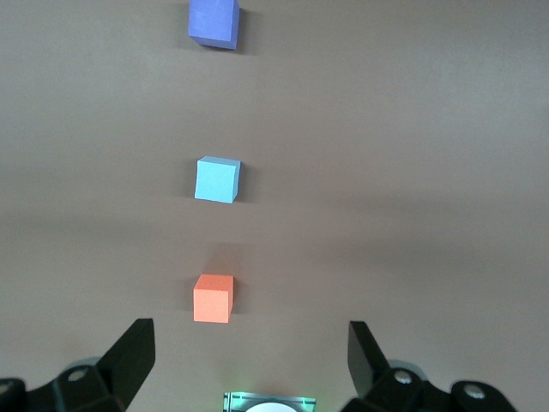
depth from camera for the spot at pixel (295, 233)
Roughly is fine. Looks like 60 cm.
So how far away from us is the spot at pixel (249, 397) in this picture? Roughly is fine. The depth is 70 cm.
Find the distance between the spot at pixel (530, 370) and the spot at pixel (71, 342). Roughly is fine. Best guess: 93 cm.
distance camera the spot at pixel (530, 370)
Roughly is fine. 67 cm, roughly.
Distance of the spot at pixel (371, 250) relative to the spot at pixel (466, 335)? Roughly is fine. Close to 27 cm.
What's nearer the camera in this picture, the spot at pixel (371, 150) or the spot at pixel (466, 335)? Looks like the spot at pixel (371, 150).
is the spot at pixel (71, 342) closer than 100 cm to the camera yes
